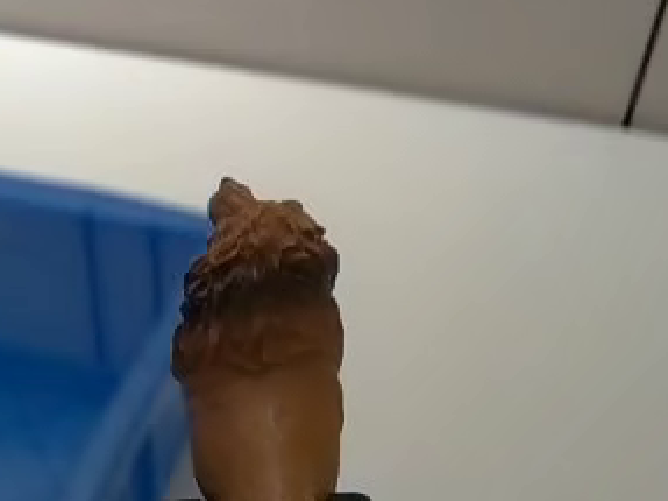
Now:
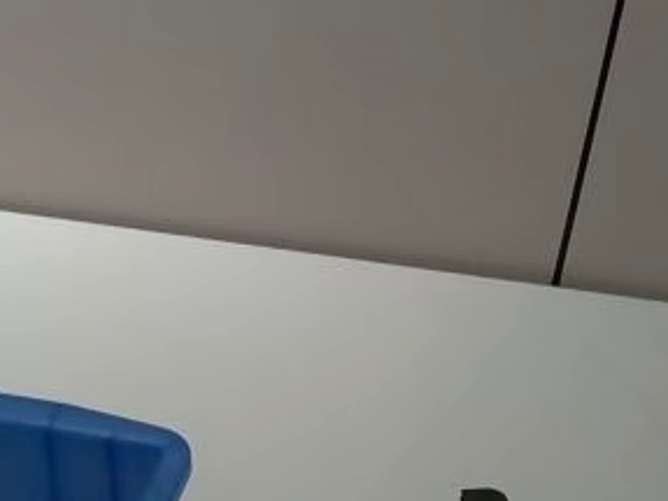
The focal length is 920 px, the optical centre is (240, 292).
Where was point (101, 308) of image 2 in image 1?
[141, 134]
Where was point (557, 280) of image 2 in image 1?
[628, 121]
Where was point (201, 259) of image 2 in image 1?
[247, 90]
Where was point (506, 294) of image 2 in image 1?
[572, 133]
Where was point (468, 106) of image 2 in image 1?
out of view
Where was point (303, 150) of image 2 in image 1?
out of view
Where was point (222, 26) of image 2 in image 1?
out of view
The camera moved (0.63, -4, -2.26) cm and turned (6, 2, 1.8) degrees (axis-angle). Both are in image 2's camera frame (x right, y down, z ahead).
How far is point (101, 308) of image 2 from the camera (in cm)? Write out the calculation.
Same point in image 1: (141, 134)
Lens distortion: small
With the camera's turn undone = (141, 134) rotated by (-6, -2, -1.8) degrees = (106, 235)
Parallax in y = 235 - 308 = -73 px
Pixels from centre = 235 - 292 = -57 px
Depth = (focal length × move down - pixels from centre × move ahead) / parallax = (920 × (-4) - (-57) × (-2.26)) / (-73) = (-3680 - 128.82) / (-73) = -3808.82 / (-73) = 52.2 cm
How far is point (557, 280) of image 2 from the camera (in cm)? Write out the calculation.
Same point in image 1: (628, 121)
Lens distortion: small
With the camera's turn undone = (628, 121) rotated by (-6, -2, -1.8) degrees = (582, 210)
Parallax in y = 210 - 280 = -70 px
Pixels from centre = 210 - 292 = -82 px
Depth = (focal length × move down - pixels from centre × move ahead) / parallax = (920 × (-4) - (-82) × (-2.26)) / (-70) = (-3680 - 185.32) / (-70) = -3865.32 / (-70) = 55.2 cm
